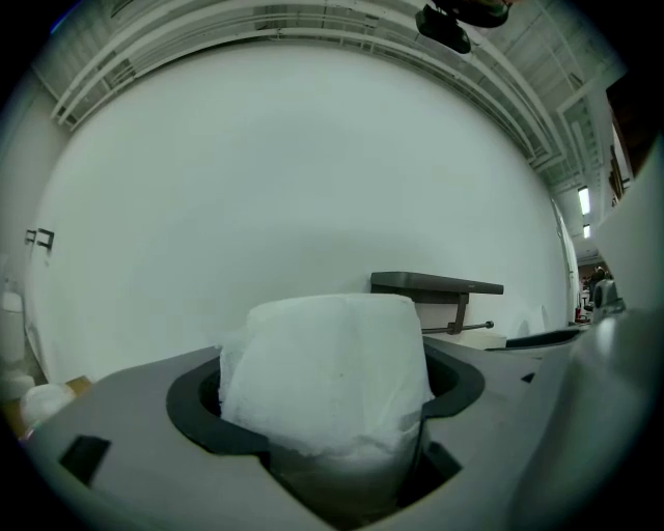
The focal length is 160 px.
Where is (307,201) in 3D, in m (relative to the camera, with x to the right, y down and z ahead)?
(-0.047, -0.115, 0.279)

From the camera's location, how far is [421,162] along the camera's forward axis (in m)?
0.351

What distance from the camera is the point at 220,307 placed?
0.228m

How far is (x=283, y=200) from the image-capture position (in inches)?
10.68

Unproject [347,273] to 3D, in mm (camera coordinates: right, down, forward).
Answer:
(25, 18, 274)

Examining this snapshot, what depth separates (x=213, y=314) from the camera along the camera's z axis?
223mm

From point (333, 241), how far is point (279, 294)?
0.130 meters

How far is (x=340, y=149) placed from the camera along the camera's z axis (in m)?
0.309

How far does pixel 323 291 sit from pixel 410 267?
0.595 ft

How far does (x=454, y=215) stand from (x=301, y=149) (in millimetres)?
413

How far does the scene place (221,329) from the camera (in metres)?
0.223

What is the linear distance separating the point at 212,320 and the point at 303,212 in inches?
9.94

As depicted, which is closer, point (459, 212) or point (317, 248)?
point (317, 248)

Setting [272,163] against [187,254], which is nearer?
[187,254]

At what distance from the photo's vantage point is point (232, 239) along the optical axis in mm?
247

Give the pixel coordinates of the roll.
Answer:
(327, 380)

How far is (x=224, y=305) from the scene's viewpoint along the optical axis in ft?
0.754

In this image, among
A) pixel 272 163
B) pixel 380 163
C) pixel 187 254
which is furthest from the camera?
pixel 380 163
